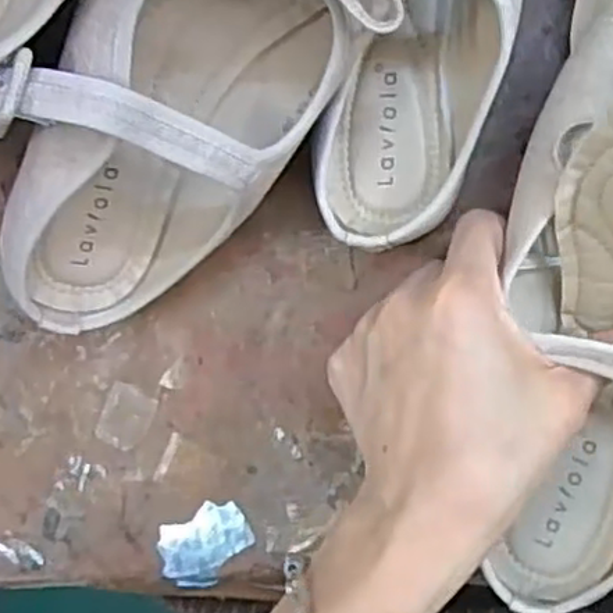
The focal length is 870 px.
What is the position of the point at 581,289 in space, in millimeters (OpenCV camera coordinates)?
(104, -6, 321)

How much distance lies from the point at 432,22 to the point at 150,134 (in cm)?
12.4

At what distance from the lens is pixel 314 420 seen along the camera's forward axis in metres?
0.374

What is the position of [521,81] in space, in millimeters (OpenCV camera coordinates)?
(87, -91, 342)

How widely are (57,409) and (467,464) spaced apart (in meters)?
0.197

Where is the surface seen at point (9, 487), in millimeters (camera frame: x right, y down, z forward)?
(-130, 79, 405)

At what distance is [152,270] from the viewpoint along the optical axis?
1.183ft

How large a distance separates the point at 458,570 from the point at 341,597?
40mm

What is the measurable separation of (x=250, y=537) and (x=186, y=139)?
0.180m

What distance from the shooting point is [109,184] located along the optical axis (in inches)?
13.26

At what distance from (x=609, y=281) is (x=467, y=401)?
76 mm

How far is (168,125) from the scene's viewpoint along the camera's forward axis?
285 millimetres

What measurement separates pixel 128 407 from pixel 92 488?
0.130 feet

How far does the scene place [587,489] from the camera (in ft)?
1.096

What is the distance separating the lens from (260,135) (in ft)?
1.080

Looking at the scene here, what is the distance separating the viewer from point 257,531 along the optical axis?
383mm

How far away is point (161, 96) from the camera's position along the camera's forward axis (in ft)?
1.045

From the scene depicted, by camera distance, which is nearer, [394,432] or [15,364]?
[394,432]

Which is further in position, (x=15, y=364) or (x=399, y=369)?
(x=15, y=364)

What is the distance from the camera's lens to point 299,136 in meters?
0.310
